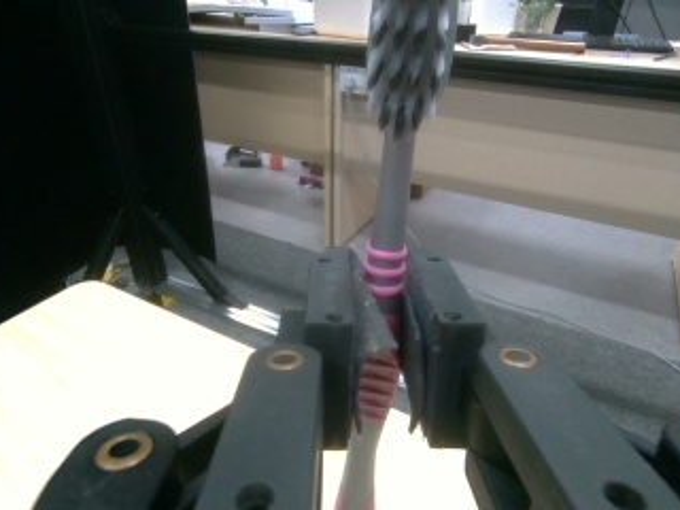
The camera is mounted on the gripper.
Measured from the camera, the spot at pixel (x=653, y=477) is 4.9 centimeters away.
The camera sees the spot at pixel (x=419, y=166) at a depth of 146.5 centimeters.
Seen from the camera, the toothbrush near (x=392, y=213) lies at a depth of 9.2 centimeters.
